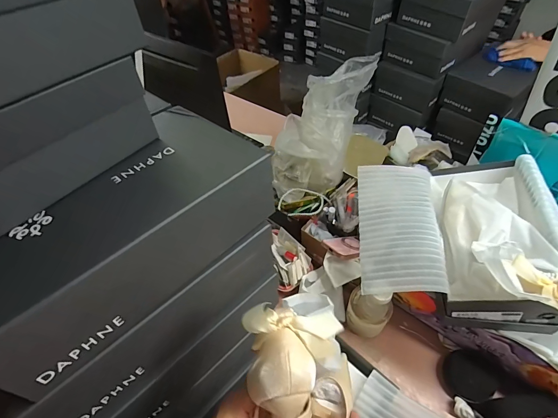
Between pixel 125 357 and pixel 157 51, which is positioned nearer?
pixel 125 357

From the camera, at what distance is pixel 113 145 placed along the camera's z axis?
350 mm

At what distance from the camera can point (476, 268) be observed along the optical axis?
20.09 inches

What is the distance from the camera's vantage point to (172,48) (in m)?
0.820

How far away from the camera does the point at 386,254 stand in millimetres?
575

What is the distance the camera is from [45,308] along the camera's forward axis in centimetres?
25.7

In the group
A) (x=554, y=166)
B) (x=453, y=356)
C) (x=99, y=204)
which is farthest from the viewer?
(x=453, y=356)

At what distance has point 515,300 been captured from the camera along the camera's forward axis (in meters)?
0.453

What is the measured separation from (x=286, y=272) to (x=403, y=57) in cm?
67.7

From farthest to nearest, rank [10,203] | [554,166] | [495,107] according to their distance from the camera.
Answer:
[495,107]
[554,166]
[10,203]

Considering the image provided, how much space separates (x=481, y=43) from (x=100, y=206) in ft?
3.503

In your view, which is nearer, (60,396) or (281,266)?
(60,396)

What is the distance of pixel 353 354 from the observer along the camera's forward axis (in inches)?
24.80

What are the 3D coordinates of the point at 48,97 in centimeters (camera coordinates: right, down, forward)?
(-19.4, -9.5, 28.5)

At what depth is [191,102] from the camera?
886mm

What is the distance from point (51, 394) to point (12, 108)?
0.812 ft

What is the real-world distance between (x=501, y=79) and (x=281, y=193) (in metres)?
0.650

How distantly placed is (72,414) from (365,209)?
52.3 cm

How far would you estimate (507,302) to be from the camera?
461 mm

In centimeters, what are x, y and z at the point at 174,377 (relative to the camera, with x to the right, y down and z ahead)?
(-13.3, 21.8, 42.4)

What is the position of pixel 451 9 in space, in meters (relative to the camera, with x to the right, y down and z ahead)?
(0.411, -0.475, 0.729)

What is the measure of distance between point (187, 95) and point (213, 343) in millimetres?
665

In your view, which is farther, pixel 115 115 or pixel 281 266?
pixel 281 266
